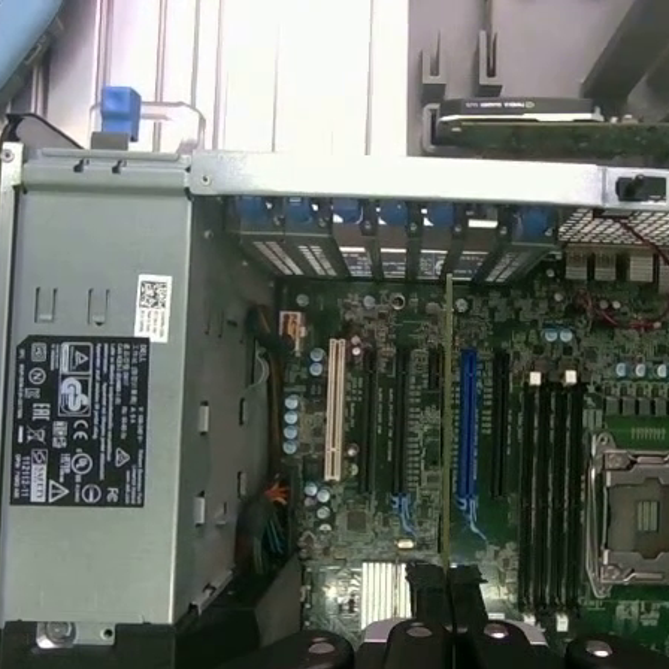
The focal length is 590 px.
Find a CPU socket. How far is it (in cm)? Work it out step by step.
Pixel: (647, 501)
Endpoints: (648, 584), (650, 451)
Apparent size = √((650 − 648)² + (584 − 451)²) = 133 px
Real size ≈ 8.3 cm
Distance = focal length × real size ÷ apparent size = 590 × 8.3 ÷ 133 = 36.8 cm
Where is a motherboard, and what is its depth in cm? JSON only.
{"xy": [590, 463], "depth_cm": 36.6}
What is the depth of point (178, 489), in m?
0.222
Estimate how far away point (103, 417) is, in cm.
22.0
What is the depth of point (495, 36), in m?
0.372
